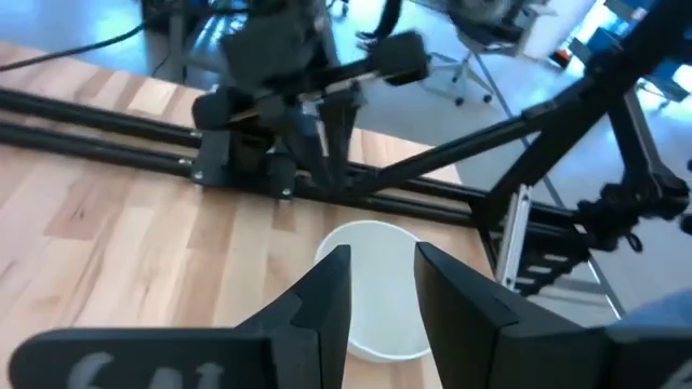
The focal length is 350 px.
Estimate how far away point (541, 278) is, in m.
0.661
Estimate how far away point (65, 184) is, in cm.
38.8
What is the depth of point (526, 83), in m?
3.711
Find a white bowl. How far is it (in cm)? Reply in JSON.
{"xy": [387, 339], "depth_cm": 38.3}
